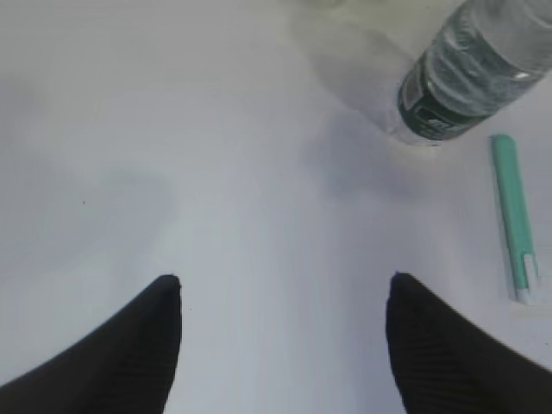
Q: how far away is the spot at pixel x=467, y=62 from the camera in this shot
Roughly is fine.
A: 9 in
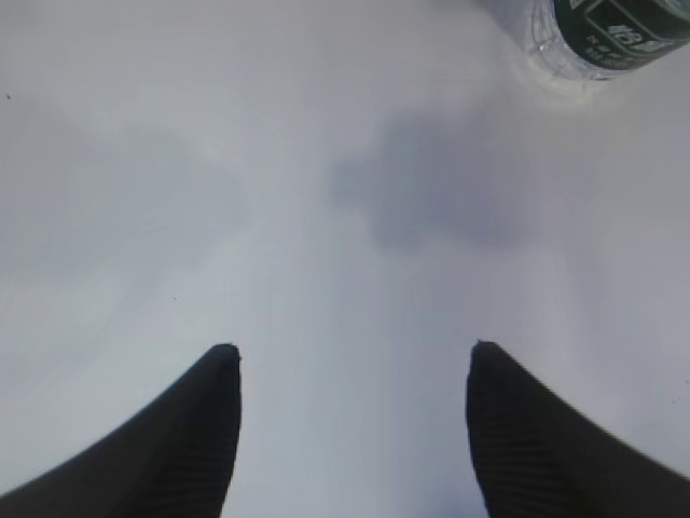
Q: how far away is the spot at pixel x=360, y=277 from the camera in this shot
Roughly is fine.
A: 10 in
